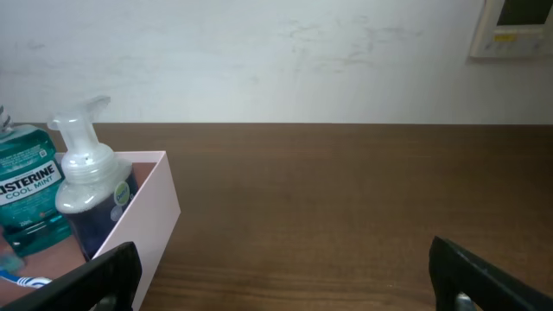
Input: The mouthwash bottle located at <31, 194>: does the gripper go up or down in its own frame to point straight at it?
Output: down
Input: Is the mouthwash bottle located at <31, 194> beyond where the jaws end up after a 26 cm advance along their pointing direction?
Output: no
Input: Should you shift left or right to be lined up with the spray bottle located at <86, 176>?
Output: left
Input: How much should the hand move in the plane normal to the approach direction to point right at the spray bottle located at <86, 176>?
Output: left 16.6 cm / down 4.8 cm
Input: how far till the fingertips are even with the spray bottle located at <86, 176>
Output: approximately 14.2 cm
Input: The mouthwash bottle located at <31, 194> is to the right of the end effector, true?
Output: no
